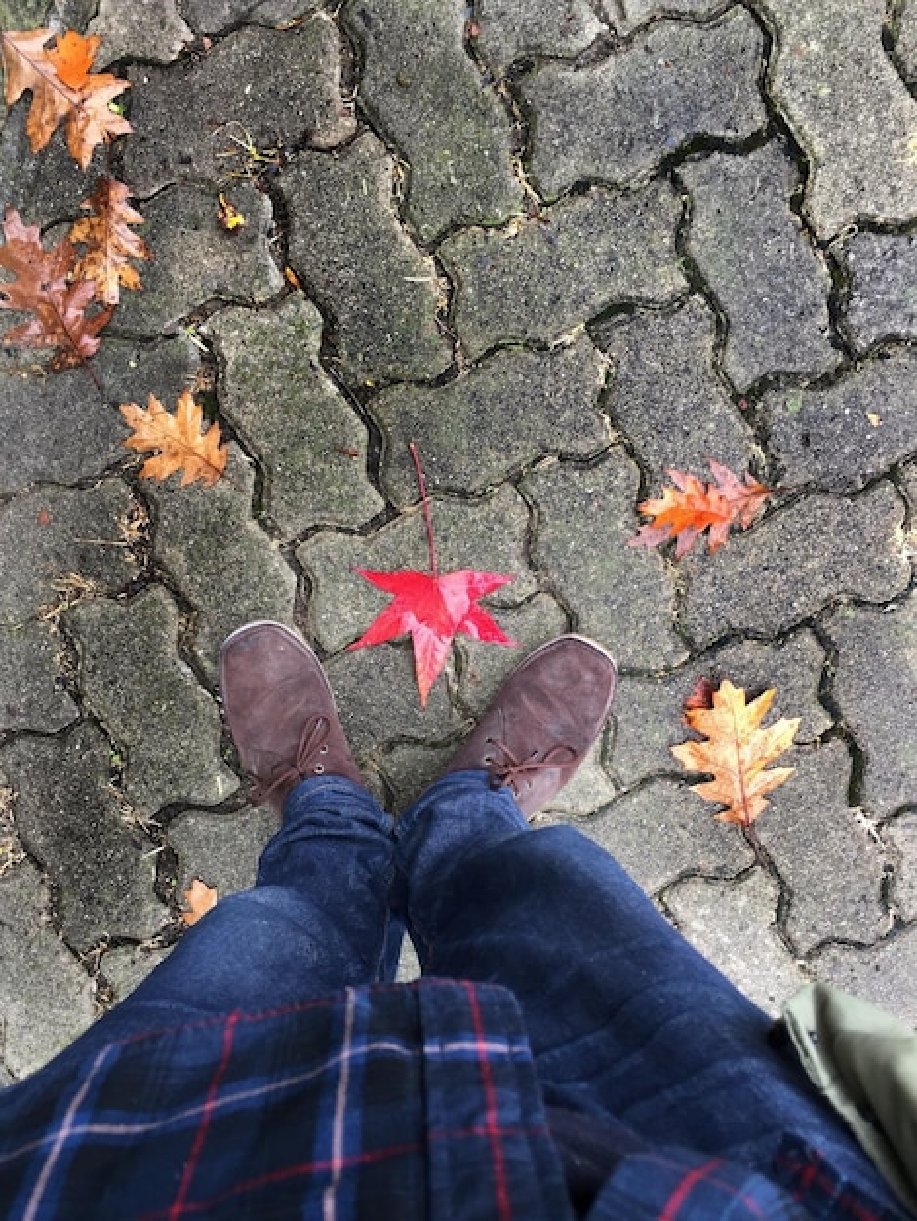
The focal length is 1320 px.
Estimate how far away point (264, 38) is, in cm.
103.5
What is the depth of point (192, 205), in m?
1.052
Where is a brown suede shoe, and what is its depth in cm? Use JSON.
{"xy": [281, 710], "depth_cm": 107.7}
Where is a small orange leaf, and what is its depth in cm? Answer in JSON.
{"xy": [736, 751], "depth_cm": 109.1}
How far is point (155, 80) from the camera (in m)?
1.042
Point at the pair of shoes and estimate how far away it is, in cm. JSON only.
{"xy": [498, 746], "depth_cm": 107.8}
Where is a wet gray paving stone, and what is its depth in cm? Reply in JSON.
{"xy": [363, 264], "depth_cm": 105.2}
